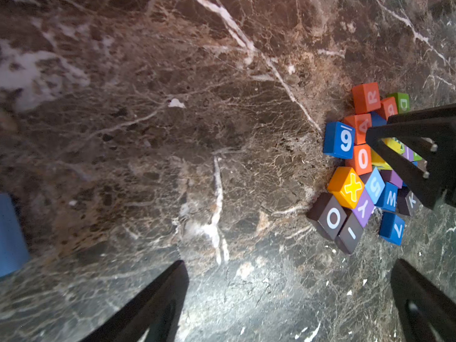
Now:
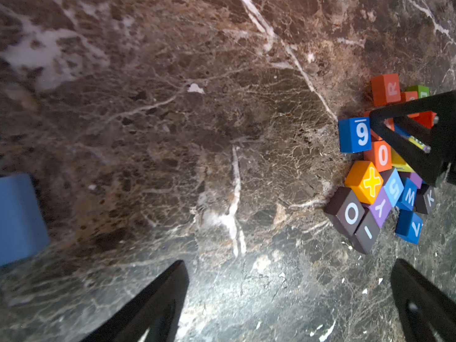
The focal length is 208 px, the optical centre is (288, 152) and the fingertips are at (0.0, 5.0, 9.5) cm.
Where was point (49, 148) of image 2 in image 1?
[29, 166]
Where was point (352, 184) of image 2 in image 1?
[334, 190]
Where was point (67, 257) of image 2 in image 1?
[48, 272]
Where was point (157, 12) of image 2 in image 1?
[136, 31]
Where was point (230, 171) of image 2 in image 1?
[212, 182]
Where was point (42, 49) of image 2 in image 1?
[21, 71]
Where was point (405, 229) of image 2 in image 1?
[388, 230]
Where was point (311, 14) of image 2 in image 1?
[291, 28]
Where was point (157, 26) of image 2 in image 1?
[137, 44]
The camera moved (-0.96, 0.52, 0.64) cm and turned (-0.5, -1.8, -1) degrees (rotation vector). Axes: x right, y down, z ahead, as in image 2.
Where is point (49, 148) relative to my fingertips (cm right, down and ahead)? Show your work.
In image 1: (29, 166)
Lens distortion: small
Without the rotation = (29, 166) rotated by (0.5, 1.8, 1) degrees = (45, 159)
Parallax in y = 159 - 148 = 11 px
Pixels from centre = 159 - 152 = 7 px
Depth = (focal length × move down - pixels from centre × move ahead) / parallax = (208 × 0.52 - 7 × 0.64) / 11 = (108.16 - 4.48) / 11 = 103.68 / 11 = 9.4 cm
Right of the camera = (x - centre x) × depth / focal length = (49 - 288) × 9.4 / 208 = -10.8 cm
Down from the camera = (y - centre y) × depth / focal length = (148 - 152) × 9.4 / 208 = -0.2 cm
From the fingertips = (right, down, depth) - fingertips = (-10.8, -0.2, 9.4) - (0.0, 5.0, 9.5) = (-10.8, -5.2, -0.1) cm
Between the fingers? no
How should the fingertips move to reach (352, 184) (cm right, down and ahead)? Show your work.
In image 1: (334, 190)
Lens distortion: small
Without the rotation = (334, 190) rotated by (0.5, 1.8, 1) degrees = (340, 189)
Parallax in x = 340 - 352 = -12 px
Pixels from centre = 340 - 288 = 52 px
Depth = (focal length × move right - pixels from centre × move ahead) / parallax = (208 × (-0.96) - 52 × 0.64) / (-12) = (-199.68 - 33.28) / (-12) = -232.96 / (-12) = 19.4 cm
Right of the camera ≈ 6.0 cm
Down from the camera ≈ 2.8 cm
From the fingertips = (right, down, depth) - fingertips = (6.0, 2.8, 19.4) - (0.0, 5.0, 9.5) = (6.0, -2.2, 9.9) cm
Between the fingers? no
